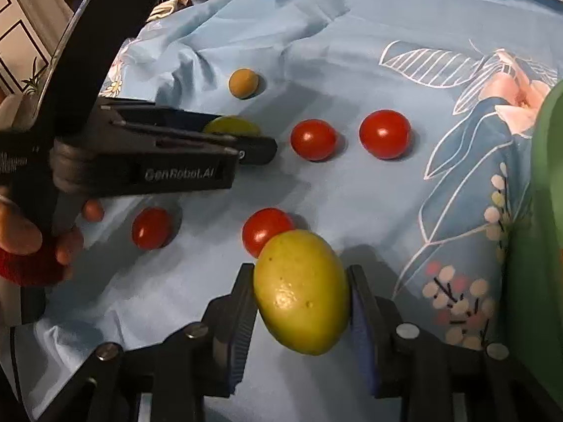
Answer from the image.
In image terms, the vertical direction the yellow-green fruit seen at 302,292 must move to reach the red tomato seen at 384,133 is up.
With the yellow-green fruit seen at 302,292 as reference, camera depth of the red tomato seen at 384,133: farther.
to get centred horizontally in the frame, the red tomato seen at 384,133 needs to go left.
